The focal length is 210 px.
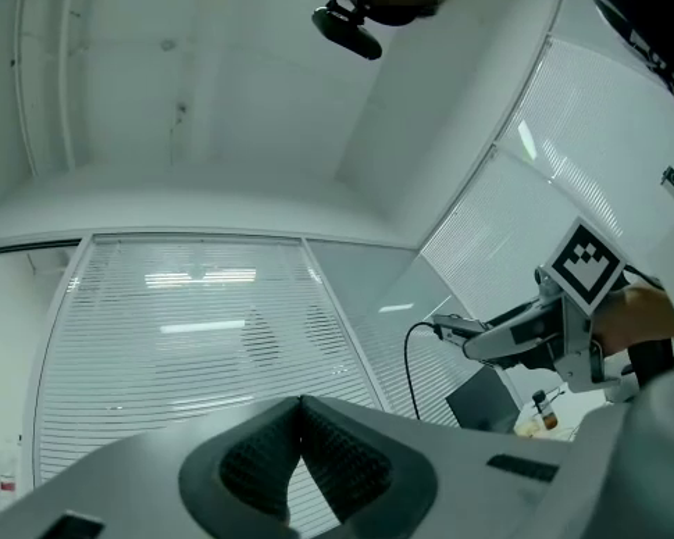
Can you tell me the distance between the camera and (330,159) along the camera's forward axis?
2.188 meters

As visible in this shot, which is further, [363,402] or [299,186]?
[299,186]

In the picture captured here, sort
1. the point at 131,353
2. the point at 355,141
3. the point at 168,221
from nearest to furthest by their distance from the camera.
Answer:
the point at 131,353 < the point at 168,221 < the point at 355,141

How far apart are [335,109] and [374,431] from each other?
2.422 metres

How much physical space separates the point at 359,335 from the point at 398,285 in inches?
25.12

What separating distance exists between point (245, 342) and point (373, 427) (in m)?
0.826

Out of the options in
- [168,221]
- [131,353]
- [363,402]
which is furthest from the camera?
[168,221]

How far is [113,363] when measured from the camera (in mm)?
438

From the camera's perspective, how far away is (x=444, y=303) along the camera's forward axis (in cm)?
169.2

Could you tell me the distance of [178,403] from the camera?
1.586 ft

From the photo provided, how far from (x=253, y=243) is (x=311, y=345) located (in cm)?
70.8

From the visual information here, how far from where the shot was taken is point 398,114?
198.2 centimetres

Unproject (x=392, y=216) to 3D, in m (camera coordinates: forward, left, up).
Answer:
(2.330, -0.617, 0.593)

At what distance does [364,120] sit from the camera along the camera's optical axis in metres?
2.126

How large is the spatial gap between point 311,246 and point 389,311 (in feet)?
2.160

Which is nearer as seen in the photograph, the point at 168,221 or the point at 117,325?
the point at 117,325

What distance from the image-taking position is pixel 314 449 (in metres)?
0.084

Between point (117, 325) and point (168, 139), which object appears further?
point (168, 139)

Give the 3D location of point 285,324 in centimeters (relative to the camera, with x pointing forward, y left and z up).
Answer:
(91.0, 23.1, -25.0)

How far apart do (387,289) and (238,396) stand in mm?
1128

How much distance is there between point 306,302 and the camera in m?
1.062

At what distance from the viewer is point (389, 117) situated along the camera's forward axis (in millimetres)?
2037

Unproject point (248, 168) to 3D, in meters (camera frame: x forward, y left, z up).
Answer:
(1.869, 0.838, 1.017)
